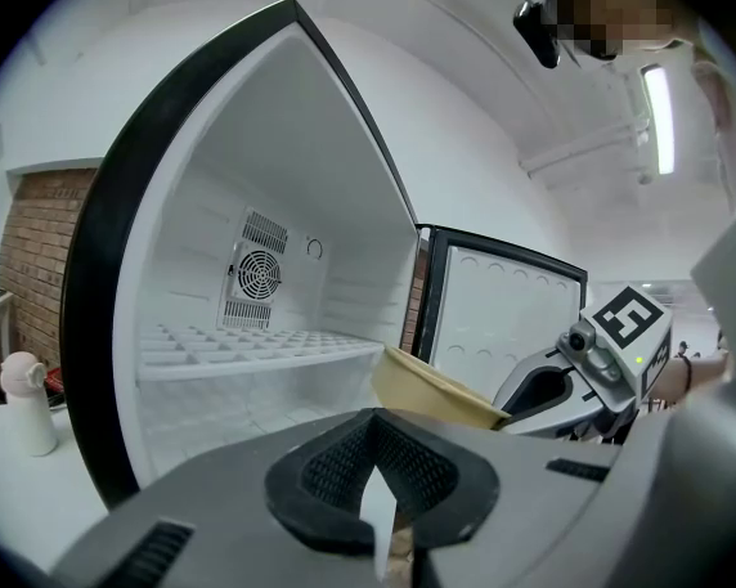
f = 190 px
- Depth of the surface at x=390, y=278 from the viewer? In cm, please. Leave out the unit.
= 39.1
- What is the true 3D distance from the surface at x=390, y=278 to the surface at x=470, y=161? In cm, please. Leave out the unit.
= 130.1
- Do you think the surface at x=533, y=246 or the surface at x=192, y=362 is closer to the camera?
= surface at x=192, y=362
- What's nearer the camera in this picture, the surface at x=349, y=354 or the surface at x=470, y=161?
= surface at x=349, y=354
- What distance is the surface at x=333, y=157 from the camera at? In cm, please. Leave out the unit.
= 20.8
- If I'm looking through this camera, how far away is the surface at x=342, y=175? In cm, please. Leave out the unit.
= 24.1
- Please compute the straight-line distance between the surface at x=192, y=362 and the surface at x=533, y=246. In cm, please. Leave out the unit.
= 216.2
